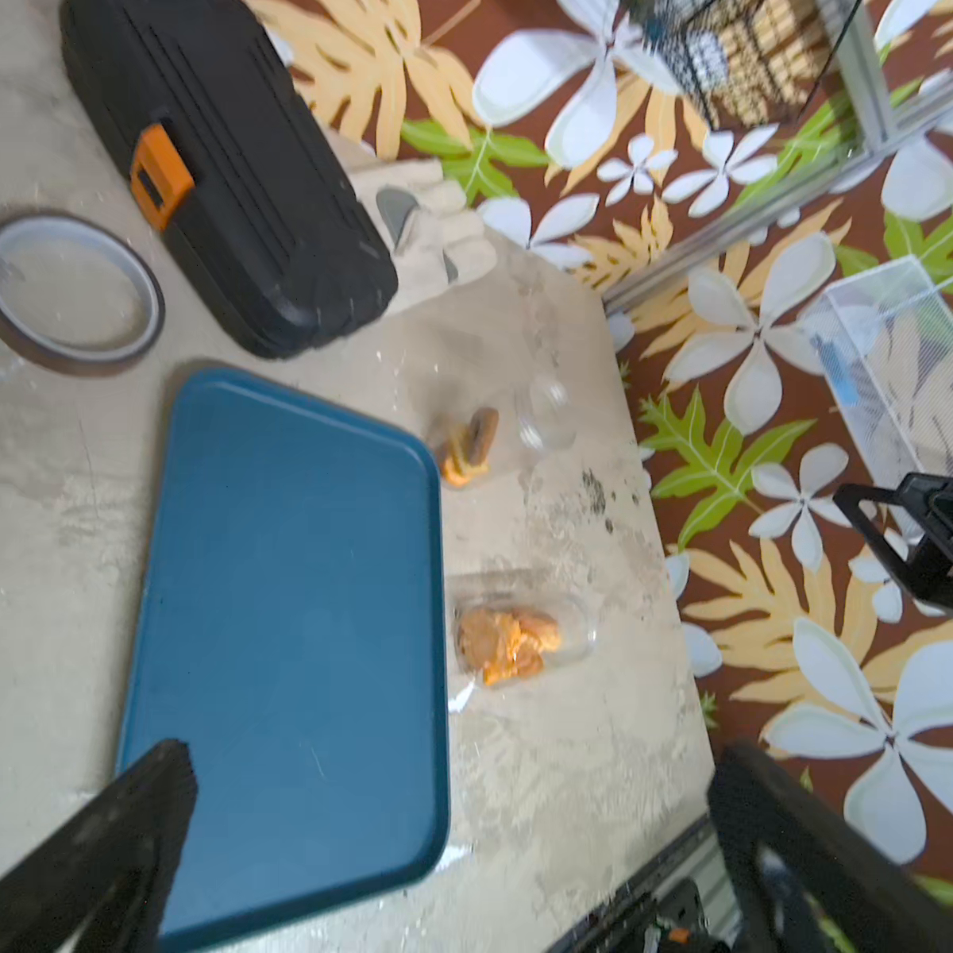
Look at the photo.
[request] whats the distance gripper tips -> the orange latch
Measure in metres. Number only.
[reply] 0.374
